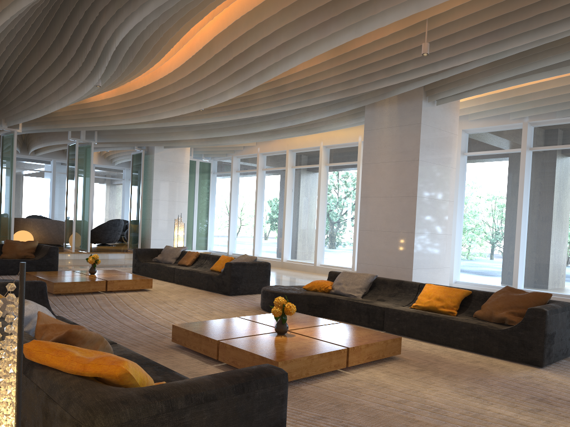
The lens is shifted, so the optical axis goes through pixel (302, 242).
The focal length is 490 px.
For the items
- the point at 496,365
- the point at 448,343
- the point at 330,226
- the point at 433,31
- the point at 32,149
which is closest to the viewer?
the point at 496,365

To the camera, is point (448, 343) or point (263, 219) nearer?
point (448, 343)

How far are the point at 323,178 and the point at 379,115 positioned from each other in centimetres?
462

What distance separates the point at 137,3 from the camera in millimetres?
5450

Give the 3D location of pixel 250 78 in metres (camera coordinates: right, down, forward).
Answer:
(-0.87, -2.73, 8.24)

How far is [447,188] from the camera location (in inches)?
360

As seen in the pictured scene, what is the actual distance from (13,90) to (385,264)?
934cm

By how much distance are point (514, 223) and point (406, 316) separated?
525cm

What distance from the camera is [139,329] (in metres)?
5.52

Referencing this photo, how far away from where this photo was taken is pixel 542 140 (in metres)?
9.54

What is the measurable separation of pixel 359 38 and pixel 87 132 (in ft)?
34.3

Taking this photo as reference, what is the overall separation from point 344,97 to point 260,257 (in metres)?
8.01

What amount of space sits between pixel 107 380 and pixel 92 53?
7230 millimetres

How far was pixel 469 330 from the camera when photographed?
17.2 feet

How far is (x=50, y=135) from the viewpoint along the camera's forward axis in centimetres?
1562

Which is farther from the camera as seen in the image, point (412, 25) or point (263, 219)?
point (263, 219)

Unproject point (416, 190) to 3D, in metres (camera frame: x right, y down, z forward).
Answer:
(1.96, -0.88, 8.47)

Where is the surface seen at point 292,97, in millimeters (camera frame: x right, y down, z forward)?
(-181, -2724, 9303)

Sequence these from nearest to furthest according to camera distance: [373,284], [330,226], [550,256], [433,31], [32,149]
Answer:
[433,31], [373,284], [550,256], [330,226], [32,149]

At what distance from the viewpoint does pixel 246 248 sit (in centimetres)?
1624

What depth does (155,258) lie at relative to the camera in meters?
10.9

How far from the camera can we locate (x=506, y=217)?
10.0 meters

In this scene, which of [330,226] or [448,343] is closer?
[448,343]
